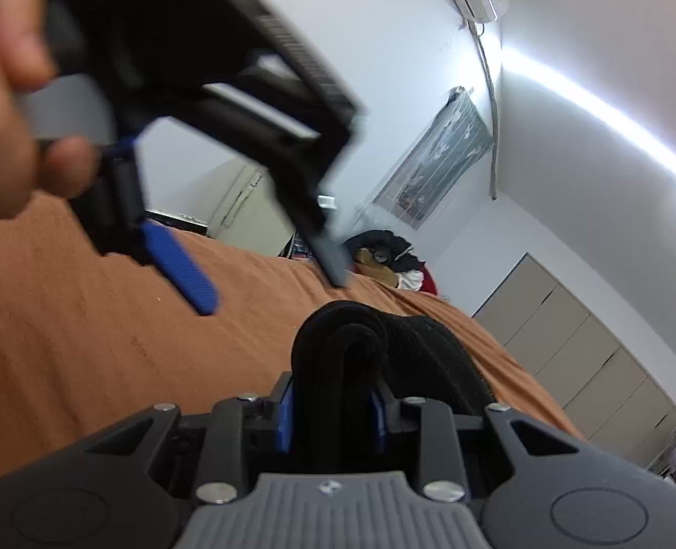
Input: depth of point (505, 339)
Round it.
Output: Around 3.4 metres
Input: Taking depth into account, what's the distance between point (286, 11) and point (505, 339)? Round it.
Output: Around 3.2 metres
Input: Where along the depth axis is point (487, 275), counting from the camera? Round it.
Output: Around 3.6 metres
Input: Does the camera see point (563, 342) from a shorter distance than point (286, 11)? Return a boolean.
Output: False
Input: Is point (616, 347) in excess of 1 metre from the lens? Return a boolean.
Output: True
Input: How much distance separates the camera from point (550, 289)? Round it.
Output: Around 3.2 metres
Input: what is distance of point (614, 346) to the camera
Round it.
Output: Around 2.9 metres
